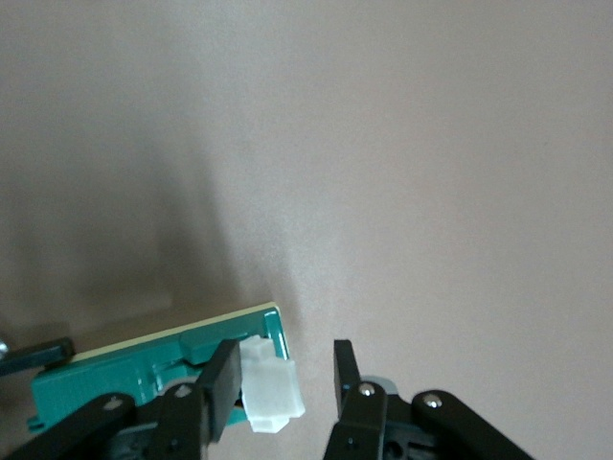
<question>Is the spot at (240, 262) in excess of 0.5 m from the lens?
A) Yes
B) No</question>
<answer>B) No</answer>
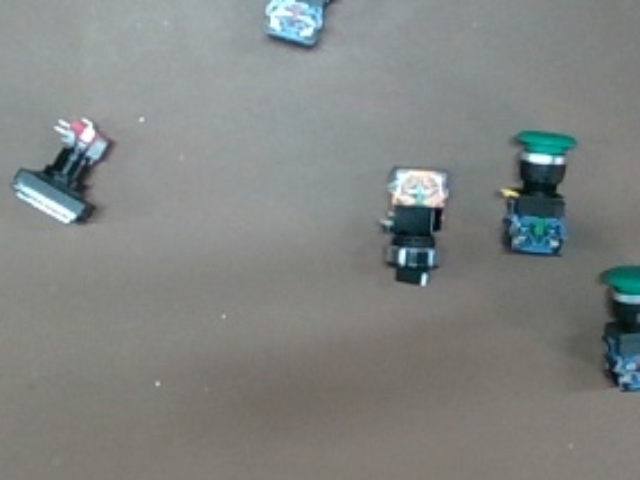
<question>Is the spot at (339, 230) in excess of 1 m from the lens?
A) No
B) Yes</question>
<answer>A) No</answer>
